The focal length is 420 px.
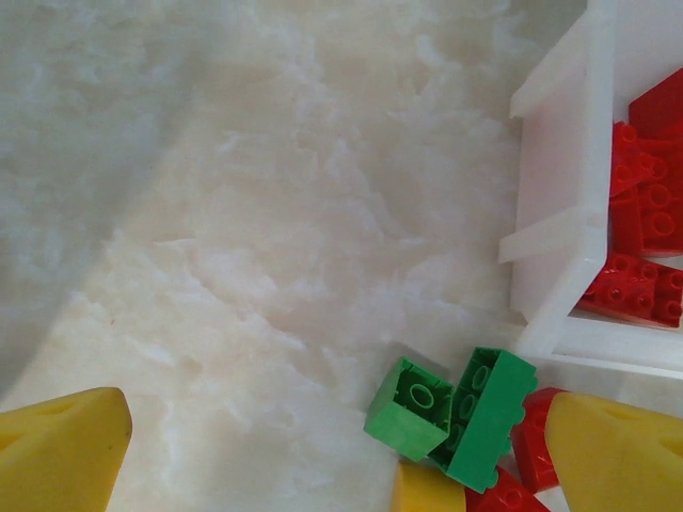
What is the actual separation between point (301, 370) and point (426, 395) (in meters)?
0.07

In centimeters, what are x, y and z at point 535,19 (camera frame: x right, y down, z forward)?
(13.0, -15.6, 27.0)

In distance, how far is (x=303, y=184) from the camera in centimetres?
23.9

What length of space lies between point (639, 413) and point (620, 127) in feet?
0.58

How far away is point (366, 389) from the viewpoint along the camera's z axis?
222 mm

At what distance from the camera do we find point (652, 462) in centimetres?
6.5

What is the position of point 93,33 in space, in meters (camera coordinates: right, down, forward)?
(-0.142, -0.133, 0.245)

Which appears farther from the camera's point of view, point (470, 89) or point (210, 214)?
point (470, 89)

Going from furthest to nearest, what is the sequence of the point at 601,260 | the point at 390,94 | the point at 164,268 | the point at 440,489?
the point at 390,94 → the point at 164,268 → the point at 440,489 → the point at 601,260

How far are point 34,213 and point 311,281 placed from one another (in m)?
0.15

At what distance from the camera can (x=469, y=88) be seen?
10.13 inches

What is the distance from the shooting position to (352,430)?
8.57 inches

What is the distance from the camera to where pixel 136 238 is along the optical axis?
0.742ft

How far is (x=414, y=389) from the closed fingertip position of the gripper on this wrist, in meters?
0.13

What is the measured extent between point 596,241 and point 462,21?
0.18 meters

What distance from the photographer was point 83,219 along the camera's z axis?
22.6cm

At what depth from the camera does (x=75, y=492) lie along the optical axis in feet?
0.25

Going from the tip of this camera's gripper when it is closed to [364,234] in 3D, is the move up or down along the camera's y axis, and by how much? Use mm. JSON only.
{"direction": "up", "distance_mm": 49}

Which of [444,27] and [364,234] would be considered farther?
[444,27]

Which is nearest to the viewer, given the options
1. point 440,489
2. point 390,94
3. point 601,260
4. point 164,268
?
point 601,260

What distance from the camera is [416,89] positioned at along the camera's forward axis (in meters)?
0.25

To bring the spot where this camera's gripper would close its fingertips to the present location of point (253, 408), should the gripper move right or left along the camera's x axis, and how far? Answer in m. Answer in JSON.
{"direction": "left", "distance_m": 0.043}

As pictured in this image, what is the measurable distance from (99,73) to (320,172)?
14.1 centimetres

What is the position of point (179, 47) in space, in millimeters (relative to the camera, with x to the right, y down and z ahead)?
(-92, -126, 247)

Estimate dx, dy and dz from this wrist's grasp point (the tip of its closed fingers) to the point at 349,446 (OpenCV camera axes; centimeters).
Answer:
(0.7, 6.2, 12.3)

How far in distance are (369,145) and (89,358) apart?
0.626 ft

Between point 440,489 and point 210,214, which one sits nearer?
point 440,489
